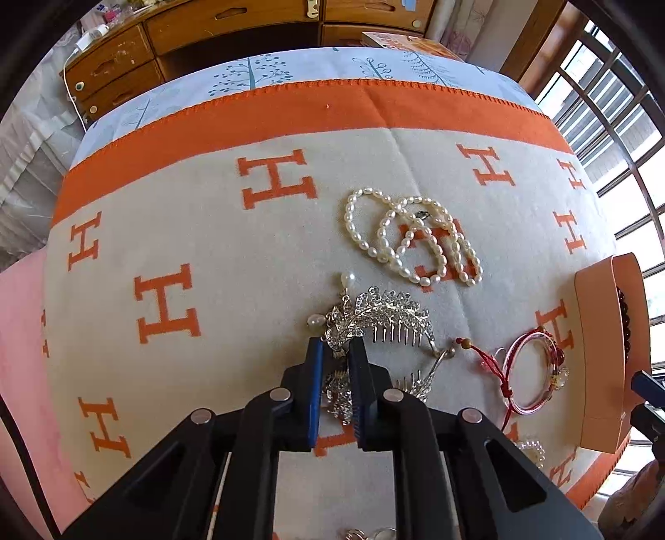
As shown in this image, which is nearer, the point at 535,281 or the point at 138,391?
the point at 138,391

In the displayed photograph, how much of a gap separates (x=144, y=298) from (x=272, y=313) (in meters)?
0.086

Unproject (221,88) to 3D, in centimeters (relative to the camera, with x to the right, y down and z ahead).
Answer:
(-10.7, -18.9, 18.0)

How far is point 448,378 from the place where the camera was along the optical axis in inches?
5.06

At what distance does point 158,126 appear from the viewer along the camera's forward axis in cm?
16.4

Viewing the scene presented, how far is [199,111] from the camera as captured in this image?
6.64 inches

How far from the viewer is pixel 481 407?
124 millimetres

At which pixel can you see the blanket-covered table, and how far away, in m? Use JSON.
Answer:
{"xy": [207, 233], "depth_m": 0.141}

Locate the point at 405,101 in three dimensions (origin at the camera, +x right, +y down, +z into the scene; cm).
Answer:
(6.8, -16.4, 18.3)

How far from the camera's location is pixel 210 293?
132mm

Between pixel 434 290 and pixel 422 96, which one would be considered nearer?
pixel 434 290

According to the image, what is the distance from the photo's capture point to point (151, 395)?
0.115 meters

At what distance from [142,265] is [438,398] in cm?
20.0

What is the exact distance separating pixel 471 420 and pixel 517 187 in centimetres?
20.3

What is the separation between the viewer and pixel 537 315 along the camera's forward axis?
141 millimetres

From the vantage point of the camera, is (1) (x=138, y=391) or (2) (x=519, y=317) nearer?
(1) (x=138, y=391)

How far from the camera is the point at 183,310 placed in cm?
12.9

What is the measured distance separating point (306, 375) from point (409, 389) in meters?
0.066

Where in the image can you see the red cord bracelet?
[528, 374]
